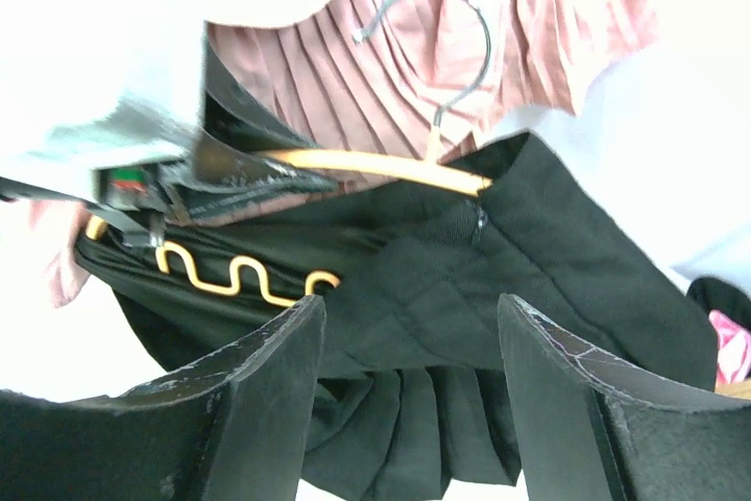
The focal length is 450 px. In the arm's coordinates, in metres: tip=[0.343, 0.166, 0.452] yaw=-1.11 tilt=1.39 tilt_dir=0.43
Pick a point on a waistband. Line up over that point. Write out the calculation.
Waistband: at (456, 224)
Spot straight below the gripper: (355, 438)
Gap right in the picture ≈ 0.030 m
Gap up in the picture ≈ 0.063 m
Picture right, in the arm's axes = (cos(yaw), sin(yaw)) = (cos(-1.11), sin(-1.11)) = (0.445, -0.896)
Picture up, in the arm's axes = (-sin(yaw), cos(yaw)) = (0.896, 0.445)
Move = gap right × picture right + gap up × picture up = 0.030 × (0.445, -0.896) + 0.063 × (0.896, 0.445) = (0.070, 0.001) m
Target = tip + move = (0.343, 0.166) + (0.070, 0.001) = (0.413, 0.167) m
Length of the move = √(0.070² + 0.001²) = 0.070 m
Lined up to begin with (within 0.02 m)? 0.070 ≥ 0.02, so no
